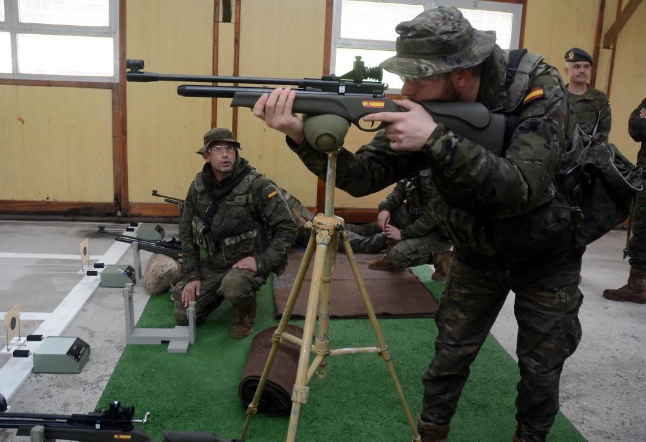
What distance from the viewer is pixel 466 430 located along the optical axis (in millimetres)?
3039

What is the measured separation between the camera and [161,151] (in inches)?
290

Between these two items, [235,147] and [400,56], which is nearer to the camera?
[400,56]

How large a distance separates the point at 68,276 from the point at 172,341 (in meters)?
2.00

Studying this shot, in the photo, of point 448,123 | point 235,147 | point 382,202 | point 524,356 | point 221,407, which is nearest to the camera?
point 448,123

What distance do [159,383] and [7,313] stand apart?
1.08 m

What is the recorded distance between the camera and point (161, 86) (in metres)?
7.16

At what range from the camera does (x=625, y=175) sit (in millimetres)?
2264

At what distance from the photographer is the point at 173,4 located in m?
7.01

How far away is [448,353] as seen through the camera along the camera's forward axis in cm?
257

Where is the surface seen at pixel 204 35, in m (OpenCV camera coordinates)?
(-1.54, -2.41, 7.09)

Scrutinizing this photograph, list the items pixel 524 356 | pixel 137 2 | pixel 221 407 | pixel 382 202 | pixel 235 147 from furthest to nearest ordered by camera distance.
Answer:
pixel 137 2 > pixel 382 202 > pixel 235 147 > pixel 221 407 > pixel 524 356

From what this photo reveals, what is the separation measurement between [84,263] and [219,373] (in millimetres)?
2577

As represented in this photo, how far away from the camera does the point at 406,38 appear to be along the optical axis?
2090 millimetres

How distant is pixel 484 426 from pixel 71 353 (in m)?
2.57

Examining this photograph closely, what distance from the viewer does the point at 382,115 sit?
2.03 m

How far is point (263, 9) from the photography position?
709 cm

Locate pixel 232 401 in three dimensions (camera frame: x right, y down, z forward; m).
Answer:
(-0.53, 1.07, 3.23)

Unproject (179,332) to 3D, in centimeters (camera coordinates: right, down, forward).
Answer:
(-104, 81, 396)

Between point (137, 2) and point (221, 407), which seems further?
point (137, 2)

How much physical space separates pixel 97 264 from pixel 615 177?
4749 mm

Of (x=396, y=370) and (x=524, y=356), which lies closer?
(x=524, y=356)

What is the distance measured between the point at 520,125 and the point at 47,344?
10.5 feet
